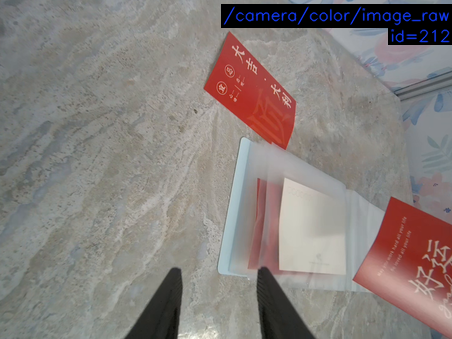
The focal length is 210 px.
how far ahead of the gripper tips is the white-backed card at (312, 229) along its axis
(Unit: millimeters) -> 130
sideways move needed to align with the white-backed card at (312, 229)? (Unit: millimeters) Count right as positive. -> +116
